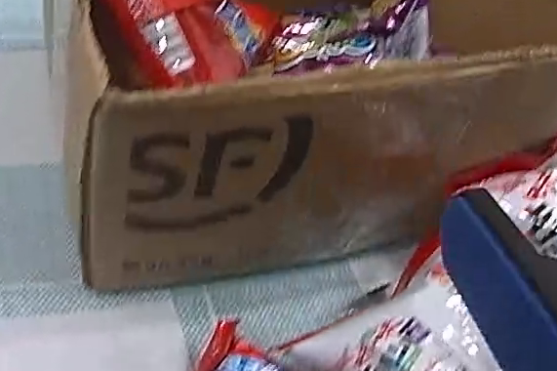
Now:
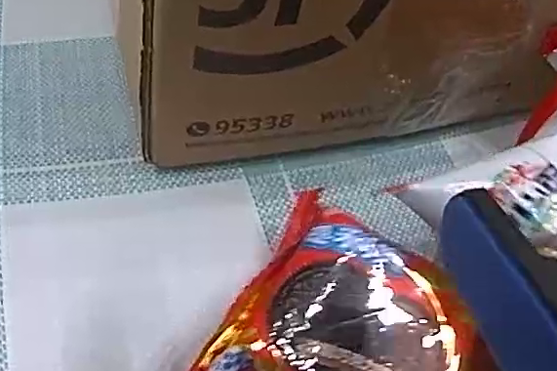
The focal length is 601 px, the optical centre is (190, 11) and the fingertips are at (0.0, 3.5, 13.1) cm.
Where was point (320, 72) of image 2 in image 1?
[235, 226]
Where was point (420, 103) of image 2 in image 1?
[331, 239]
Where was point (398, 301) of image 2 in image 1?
out of view
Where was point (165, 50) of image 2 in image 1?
[99, 219]
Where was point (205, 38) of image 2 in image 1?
[133, 209]
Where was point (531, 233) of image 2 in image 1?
out of view
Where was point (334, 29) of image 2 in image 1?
[245, 198]
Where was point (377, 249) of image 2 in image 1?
out of view
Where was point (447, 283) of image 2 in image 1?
out of view
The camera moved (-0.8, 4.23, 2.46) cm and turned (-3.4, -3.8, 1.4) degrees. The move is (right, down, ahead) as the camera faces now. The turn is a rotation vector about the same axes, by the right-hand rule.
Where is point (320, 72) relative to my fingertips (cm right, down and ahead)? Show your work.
Same point in image 1: (235, 226)
Lens distortion: too large to triangulate
Depth by eye ≈ 16.8 cm
Right of the camera = (x - centre x) × depth / focal length = (320 - 190) × 16.8 / 601 = 3.6 cm
Down from the camera = (y - centre y) × depth / focal length = (72 - 11) × 16.8 / 601 = 1.7 cm
From the fingertips = (right, down, depth) - fingertips = (3.6, 1.7, 16.8) - (0.0, 3.5, 13.1) = (3.6, -1.8, 3.7) cm
Would the fingertips close on that exact spot? no
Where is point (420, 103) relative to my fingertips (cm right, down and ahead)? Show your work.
Same point in image 1: (331, 239)
Lens distortion: too large to triangulate
Depth by eye ≈ 19.0 cm
Right of the camera ≈ 7.7 cm
Down from the camera ≈ 3.1 cm
From the fingertips = (right, down, depth) - fingertips = (7.7, 3.1, 19.0) - (0.0, 3.5, 13.1) = (7.7, -0.4, 5.9) cm
Would the fingertips close on that exact spot? no
